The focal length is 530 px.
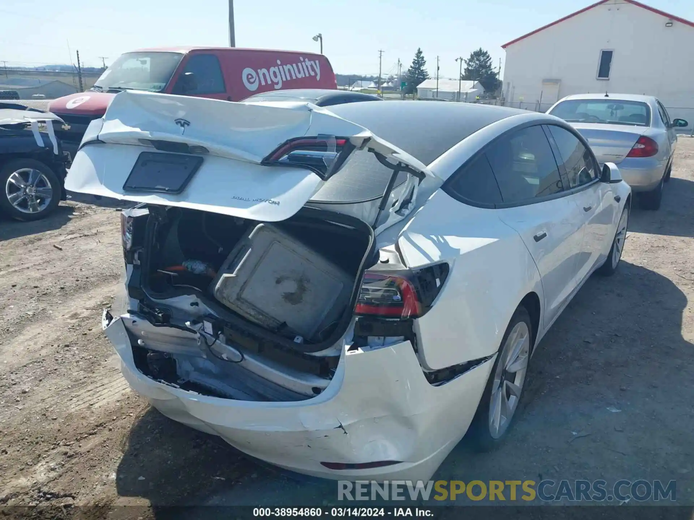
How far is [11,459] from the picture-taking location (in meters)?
2.77

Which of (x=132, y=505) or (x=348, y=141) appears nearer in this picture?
(x=348, y=141)

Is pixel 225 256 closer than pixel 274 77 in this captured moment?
Yes

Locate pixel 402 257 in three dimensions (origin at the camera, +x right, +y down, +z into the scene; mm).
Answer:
(220, -9, 2100)

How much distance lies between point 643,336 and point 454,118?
244 centimetres

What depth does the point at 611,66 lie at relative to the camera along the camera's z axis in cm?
3478

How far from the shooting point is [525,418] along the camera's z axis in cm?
313

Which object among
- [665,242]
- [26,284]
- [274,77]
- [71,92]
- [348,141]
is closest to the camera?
[348,141]

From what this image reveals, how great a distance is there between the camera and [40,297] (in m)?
4.75

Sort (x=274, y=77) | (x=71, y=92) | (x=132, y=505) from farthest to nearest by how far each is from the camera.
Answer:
(x=71, y=92)
(x=274, y=77)
(x=132, y=505)

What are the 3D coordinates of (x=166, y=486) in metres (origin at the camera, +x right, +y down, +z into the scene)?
(-0.87, 1.10, 2.58)

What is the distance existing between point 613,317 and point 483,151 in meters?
2.48

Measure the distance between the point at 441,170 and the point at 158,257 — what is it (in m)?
1.53

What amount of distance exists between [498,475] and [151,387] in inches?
68.9

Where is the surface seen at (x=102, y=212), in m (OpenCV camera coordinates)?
(-3.58, -0.69, 7.79)

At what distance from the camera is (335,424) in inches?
80.4

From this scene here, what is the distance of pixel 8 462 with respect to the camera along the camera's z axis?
2.75 meters

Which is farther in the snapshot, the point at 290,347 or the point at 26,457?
the point at 26,457

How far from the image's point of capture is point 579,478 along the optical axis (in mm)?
2695

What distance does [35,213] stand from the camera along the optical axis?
7.24m

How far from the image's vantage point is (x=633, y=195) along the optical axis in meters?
8.58

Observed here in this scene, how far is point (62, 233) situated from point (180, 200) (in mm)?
5421

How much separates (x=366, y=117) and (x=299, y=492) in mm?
2169
